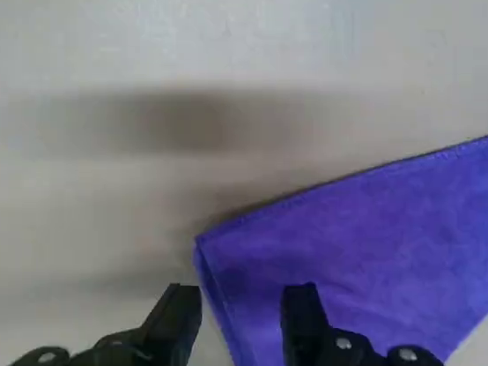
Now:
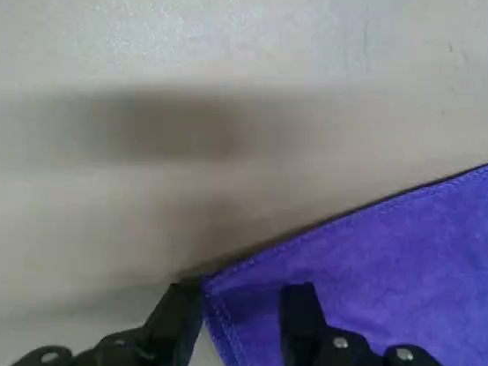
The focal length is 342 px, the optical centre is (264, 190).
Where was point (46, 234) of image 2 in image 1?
[58, 185]
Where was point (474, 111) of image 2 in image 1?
[453, 92]
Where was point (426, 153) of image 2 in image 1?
[406, 130]
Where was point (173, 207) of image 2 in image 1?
[172, 167]
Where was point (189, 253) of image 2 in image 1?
[185, 210]
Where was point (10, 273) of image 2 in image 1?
[26, 219]
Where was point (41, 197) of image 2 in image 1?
[56, 151]
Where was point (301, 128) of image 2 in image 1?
[291, 100]
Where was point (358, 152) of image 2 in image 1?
[342, 125]
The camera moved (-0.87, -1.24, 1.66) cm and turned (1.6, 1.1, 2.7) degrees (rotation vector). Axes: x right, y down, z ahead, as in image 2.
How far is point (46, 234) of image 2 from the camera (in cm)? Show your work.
In image 1: (58, 185)
Lens distortion: small
With the camera's turn undone = (58, 185) rotated by (-1.6, -1.1, -2.7) degrees = (49, 205)
Parallax in y = 205 - 234 = -29 px
Pixels from centre = 205 - 190 = 15 px
Depth = (focal length × move down - pixels from centre × move ahead) / parallax = (342 × (-1.24) - 15 × 1.66) / (-29) = (-424.08 - 24.9) / (-29) = -448.98 / (-29) = 15.5 cm
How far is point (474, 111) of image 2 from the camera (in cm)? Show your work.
In image 1: (453, 92)
Lens distortion: small
With the camera's turn undone = (453, 92) rotated by (-1.6, -1.1, -2.7) degrees = (439, 95)
Parallax in x = 439 - 474 = -35 px
Pixels from centre = 439 - 264 = 175 px
Depth = (focal length × move right - pixels from centre × move ahead) / parallax = (342 × (-0.87) - 175 × 1.66) / (-35) = (-297.54 - 290.5) / (-35) = -588.04 / (-35) = 16.8 cm
